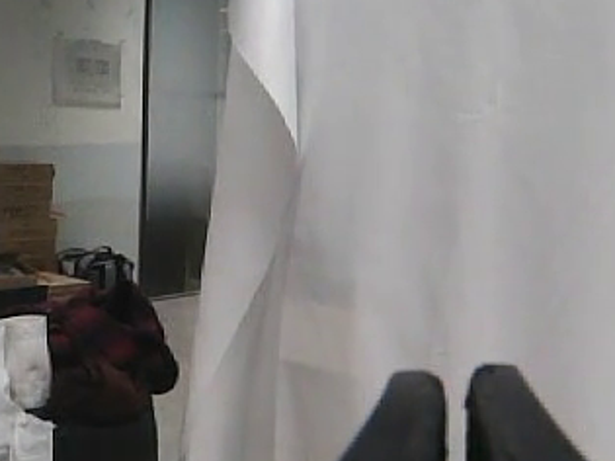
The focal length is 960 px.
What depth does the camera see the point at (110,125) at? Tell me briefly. Maybe 520.1 cm.
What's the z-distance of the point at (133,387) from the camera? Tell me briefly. Looks like 127.2 cm.
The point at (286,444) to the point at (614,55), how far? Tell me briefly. Approximately 57.2 cm.
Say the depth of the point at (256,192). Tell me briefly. 109.9 cm from the camera.
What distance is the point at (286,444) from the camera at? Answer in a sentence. It's roughly 110.4 cm from the lens.
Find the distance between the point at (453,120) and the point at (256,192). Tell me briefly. Somewhere around 27.8 cm.
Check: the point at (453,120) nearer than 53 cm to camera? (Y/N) N
